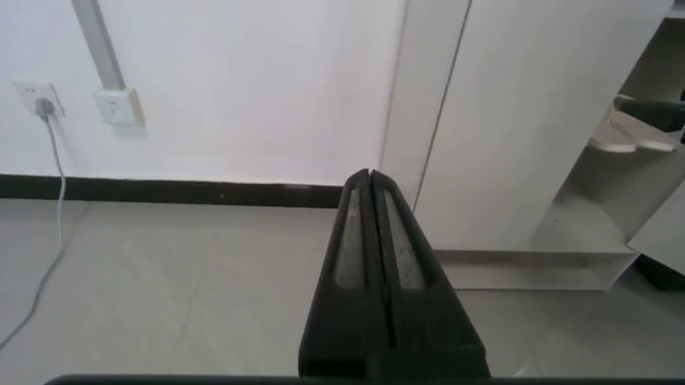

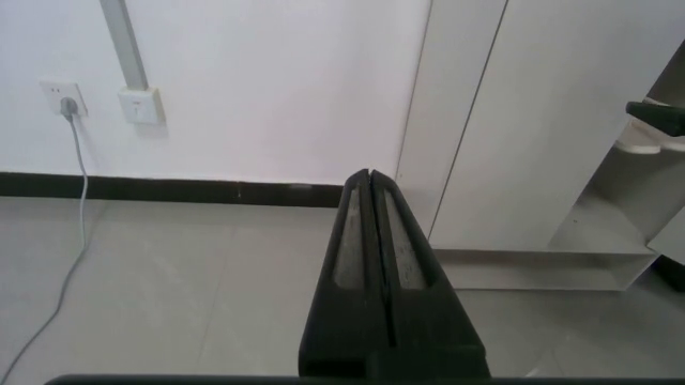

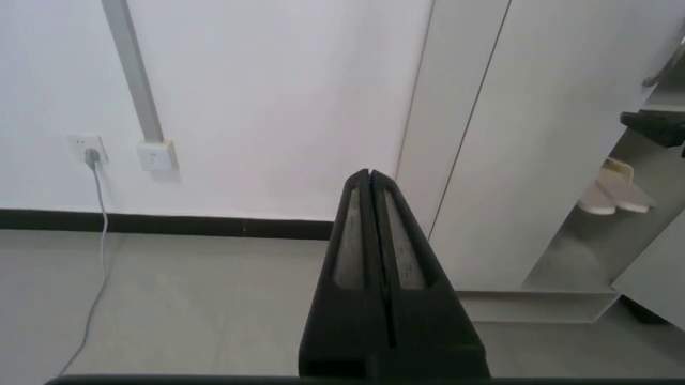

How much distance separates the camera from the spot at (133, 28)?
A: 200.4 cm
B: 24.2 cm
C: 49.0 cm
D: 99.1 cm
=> C: 49.0 cm
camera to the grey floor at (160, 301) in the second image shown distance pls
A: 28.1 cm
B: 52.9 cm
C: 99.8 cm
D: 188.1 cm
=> B: 52.9 cm
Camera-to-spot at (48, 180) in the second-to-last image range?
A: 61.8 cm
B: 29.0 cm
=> A: 61.8 cm
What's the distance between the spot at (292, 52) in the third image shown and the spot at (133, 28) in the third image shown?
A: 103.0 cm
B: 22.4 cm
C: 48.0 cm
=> B: 22.4 cm
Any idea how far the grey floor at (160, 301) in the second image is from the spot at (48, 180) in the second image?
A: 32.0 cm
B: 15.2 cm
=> A: 32.0 cm
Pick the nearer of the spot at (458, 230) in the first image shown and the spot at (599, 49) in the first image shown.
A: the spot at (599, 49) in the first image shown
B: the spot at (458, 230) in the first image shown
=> A: the spot at (599, 49) in the first image shown
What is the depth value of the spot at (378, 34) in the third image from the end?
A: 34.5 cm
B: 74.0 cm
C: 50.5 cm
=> C: 50.5 cm
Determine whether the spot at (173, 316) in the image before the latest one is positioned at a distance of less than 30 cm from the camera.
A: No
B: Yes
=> A: No
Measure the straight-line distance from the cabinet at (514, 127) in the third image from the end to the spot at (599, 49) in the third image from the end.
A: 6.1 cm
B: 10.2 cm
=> B: 10.2 cm
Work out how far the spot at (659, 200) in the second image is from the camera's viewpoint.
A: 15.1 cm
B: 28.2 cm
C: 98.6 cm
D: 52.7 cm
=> D: 52.7 cm
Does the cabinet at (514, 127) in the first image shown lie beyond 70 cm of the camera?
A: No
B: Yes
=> A: No
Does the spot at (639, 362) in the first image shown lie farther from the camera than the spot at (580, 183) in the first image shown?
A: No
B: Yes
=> A: No
